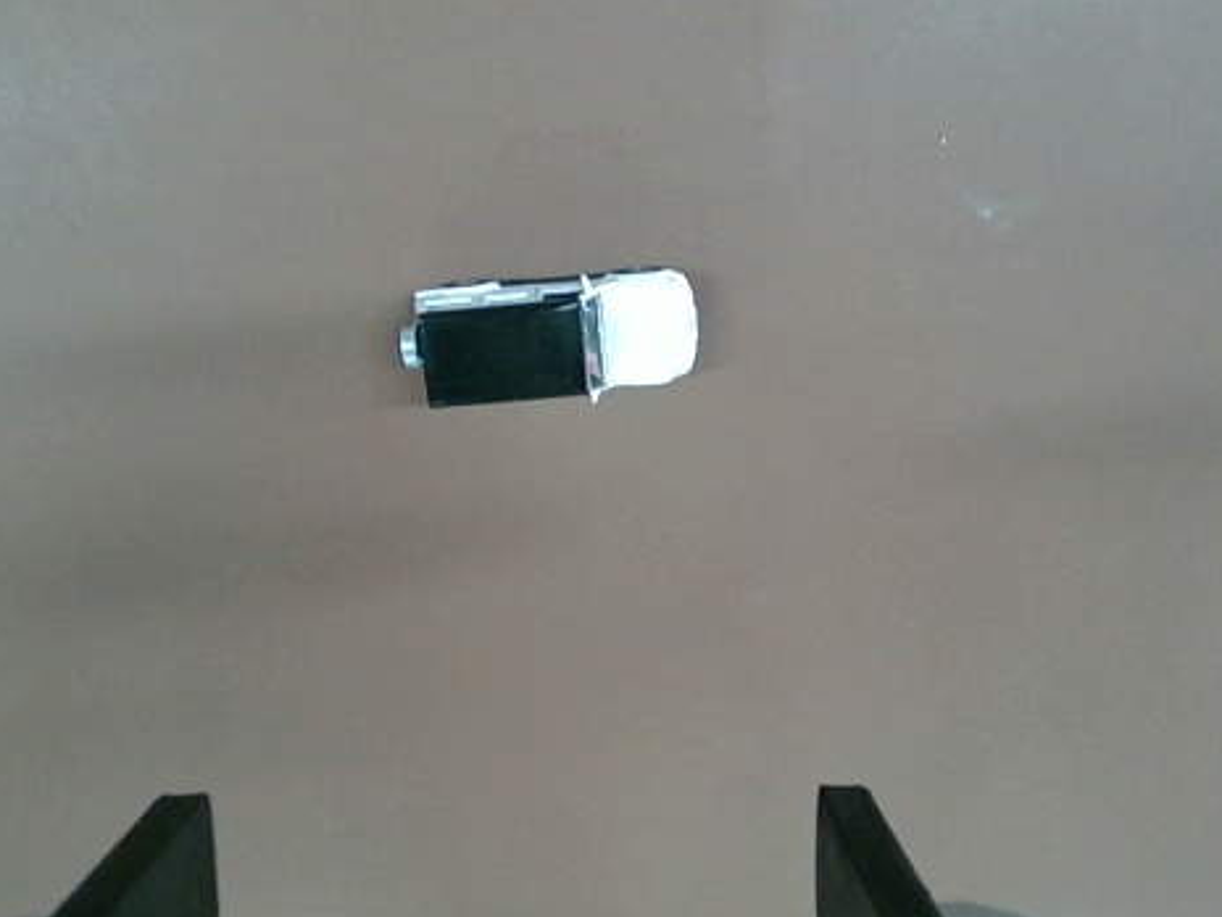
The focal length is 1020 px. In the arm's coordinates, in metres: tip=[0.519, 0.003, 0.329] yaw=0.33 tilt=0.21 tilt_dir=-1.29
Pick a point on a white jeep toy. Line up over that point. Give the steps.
White jeep toy: pixel (543, 343)
Where the gripper would land: (566, 372)
Offset right in the picture ≈ -0.009 m
Offset up in the picture ≈ 0.013 m
Picture right, in the arm's axes = (cos(yaw), sin(yaw)) = (cos(0.33), sin(0.33)) = (0.946, 0.324)
Picture up, in the arm's axes = (-sin(yaw), cos(yaw)) = (-0.324, 0.946)
Move = offset right * picture right + offset up * picture up = -0.009 * (0.946, 0.324) + 0.013 * (-0.324, 0.946) = (-0.013, 0.009) m
New position = tip + move = (0.519, 0.003) + (-0.013, 0.009) = (0.506, 0.012) m
Length of the move = sqrt((-0.013)^2 + 0.009^2) = 0.016 m
Lined up already (within 0.02 m)? 0.016 < 0.02, so yes
